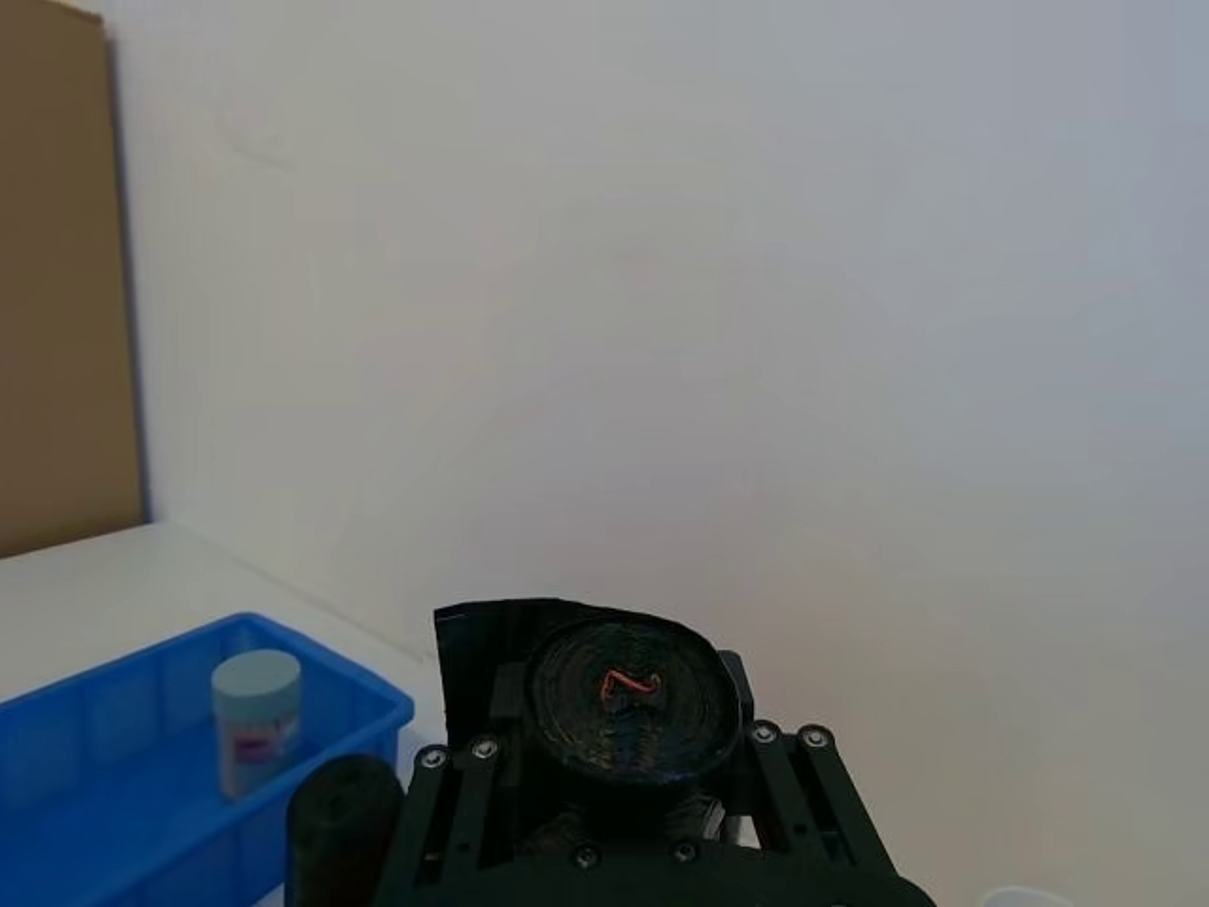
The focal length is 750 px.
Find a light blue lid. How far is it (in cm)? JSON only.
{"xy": [254, 684], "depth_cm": 43.6}
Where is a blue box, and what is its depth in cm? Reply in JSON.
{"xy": [116, 813], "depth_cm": 43.8}
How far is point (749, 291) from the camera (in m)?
0.41
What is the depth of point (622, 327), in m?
0.46
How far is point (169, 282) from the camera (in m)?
0.72
